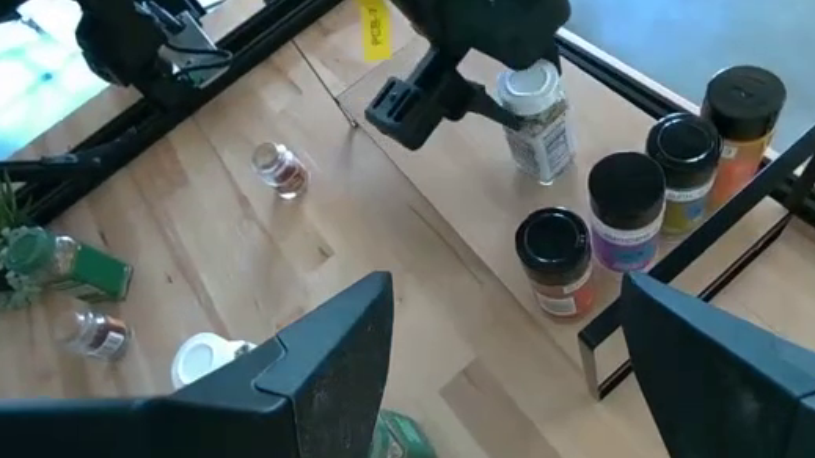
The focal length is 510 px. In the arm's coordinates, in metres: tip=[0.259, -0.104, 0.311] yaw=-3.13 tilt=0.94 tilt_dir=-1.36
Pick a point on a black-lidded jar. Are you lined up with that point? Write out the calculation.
Black-lidded jar: pixel (683, 140)
Going straight down, the gripper lands at: (589, 451)
Gap right in the picture ≈ 0.084 m
Gap up in the picture ≈ 0.156 m
Picture right, in the arm's axes = (cos(yaw), sin(yaw)) = (cos(-3.13), sin(-3.13)) = (-1.000, -0.012)
Picture up, in the arm's axes = (-sin(yaw), cos(yaw)) = (0.012, -1.000)
Move = gap right · picture right + gap up · picture up = 0.084 · (-1.000, -0.012) + 0.156 · (0.012, -1.000) = (-0.082, -0.157) m
Target = tip + move = (0.259, -0.104) + (-0.082, -0.157) = (0.177, -0.261) m
Distance to move = √((-0.082)² + (-0.157)²) = 0.177 m
Lined up (within 0.02 m)? 0.177 ≥ 0.02, so no
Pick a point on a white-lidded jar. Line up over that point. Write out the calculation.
White-lidded jar: pixel (531, 91)
Going straight down, the gripper lands at: (589, 451)
Gap right in the picture ≈ -0.005 m
Gap up in the picture ≈ 0.217 m
Picture right, in the arm's axes = (cos(yaw), sin(yaw)) = (cos(-3.13), sin(-3.13)) = (-1.000, -0.012)
Picture up, in the arm's axes = (-sin(yaw), cos(yaw)) = (0.012, -1.000)
Move = gap right · picture right + gap up · picture up = -0.005 · (-1.000, -0.012) + 0.217 · (0.012, -1.000) = (0.008, -0.217) m
Target = tip + move = (0.259, -0.104) + (0.008, -0.217) = (0.267, -0.321) m
Distance to move = √(0.008² + (-0.217)²) = 0.217 m
Lined up already (within 0.02 m)? 0.217 ≥ 0.02, so no
